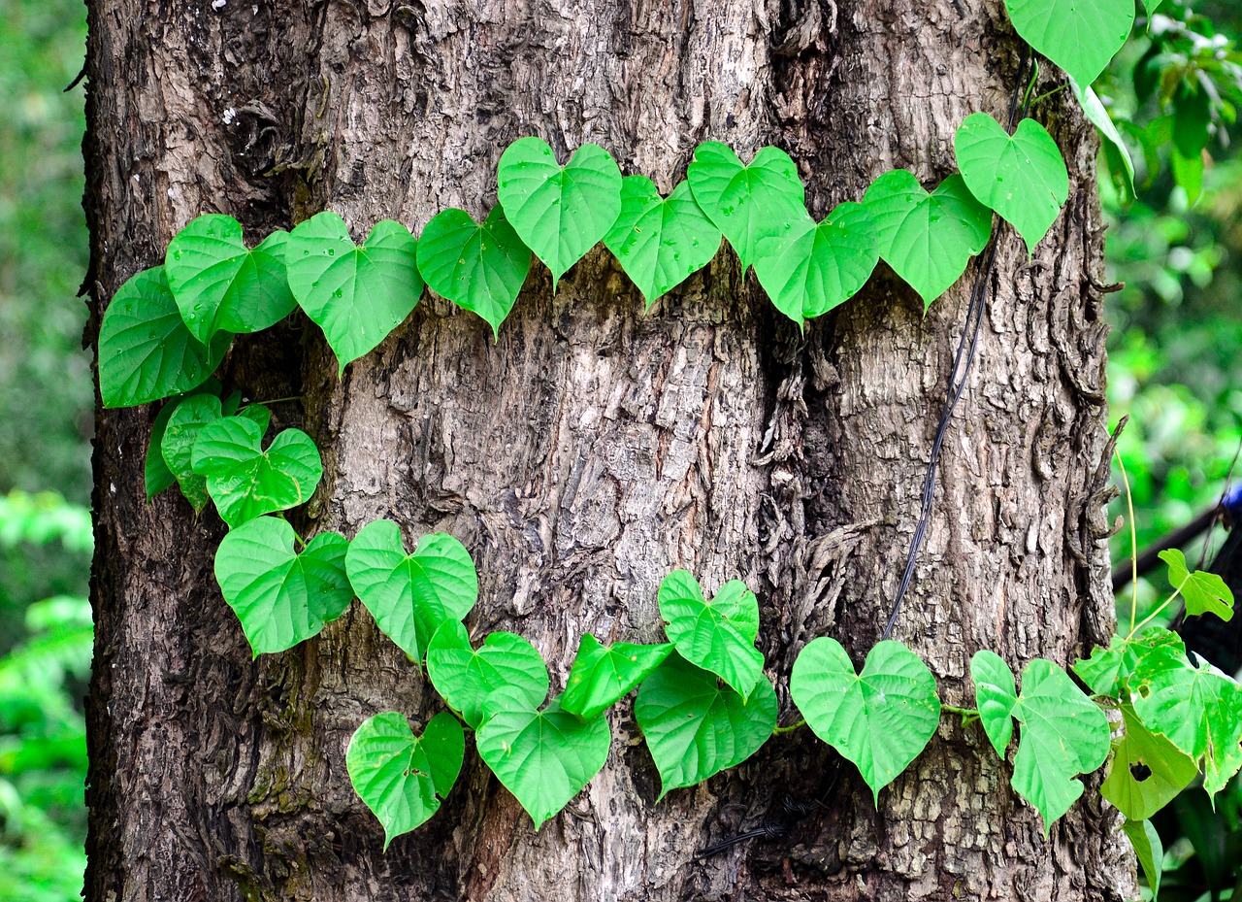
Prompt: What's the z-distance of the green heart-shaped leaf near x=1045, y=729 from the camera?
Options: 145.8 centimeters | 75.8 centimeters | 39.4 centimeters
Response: 75.8 centimeters

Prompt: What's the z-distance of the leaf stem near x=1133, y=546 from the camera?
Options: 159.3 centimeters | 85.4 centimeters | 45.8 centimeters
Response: 85.4 centimeters

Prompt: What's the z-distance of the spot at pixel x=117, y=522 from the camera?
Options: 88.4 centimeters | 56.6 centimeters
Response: 88.4 centimeters

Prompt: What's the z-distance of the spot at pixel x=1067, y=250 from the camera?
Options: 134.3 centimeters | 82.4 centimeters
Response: 82.4 centimeters

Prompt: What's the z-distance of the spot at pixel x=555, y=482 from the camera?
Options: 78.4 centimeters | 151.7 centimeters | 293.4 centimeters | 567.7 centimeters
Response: 78.4 centimeters

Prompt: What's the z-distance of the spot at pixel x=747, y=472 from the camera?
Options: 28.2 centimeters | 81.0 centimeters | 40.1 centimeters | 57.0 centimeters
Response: 81.0 centimeters

